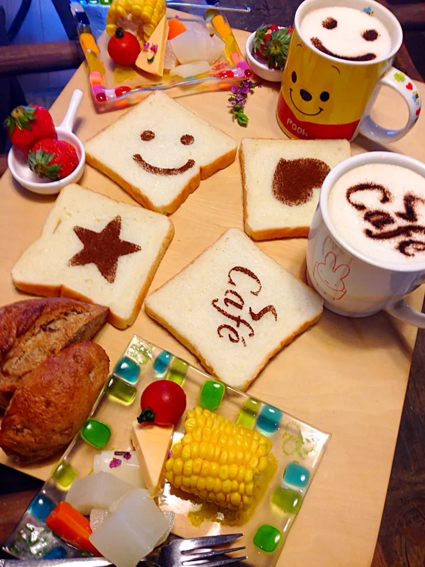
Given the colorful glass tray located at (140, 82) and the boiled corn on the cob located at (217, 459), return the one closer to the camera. The boiled corn on the cob
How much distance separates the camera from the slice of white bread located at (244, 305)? 58.0 cm
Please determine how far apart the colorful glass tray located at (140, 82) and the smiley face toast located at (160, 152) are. 9.3 cm
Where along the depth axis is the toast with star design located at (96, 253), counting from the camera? 59.5 cm
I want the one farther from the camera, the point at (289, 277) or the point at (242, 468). The point at (289, 277)
